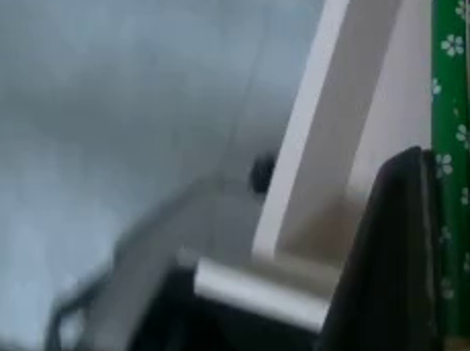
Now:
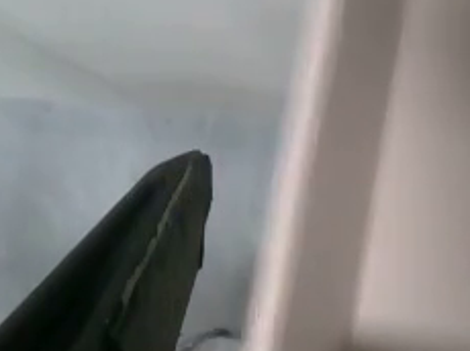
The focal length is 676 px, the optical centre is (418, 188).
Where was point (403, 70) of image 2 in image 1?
out of view
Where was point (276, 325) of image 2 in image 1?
[295, 171]
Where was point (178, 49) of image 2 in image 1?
out of view
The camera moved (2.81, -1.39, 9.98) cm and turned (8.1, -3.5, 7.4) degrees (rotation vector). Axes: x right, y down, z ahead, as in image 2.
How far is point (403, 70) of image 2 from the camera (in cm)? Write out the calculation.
In image 1: out of view, so can't triangulate
Estimated depth ≈ 56.5 cm
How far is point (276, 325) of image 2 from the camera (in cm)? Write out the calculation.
In image 1: (295, 171)
Lens distortion: small
Corrected for the turn = (295, 171) rotated by (-8.1, 3.5, -7.4) degrees = (341, 280)
Shift in x = 341 - 276 = 65 px
Pixels from centre = 341 - 418 = -77 px
Depth = (focal length · move right - pixels from centre · move ahead) / shift = (676 · 2.81 - (-77) · 9.98) / 65 = (1899.56 - (-768.46)) / 65 = 2668.02 / 65 = 41.0 cm
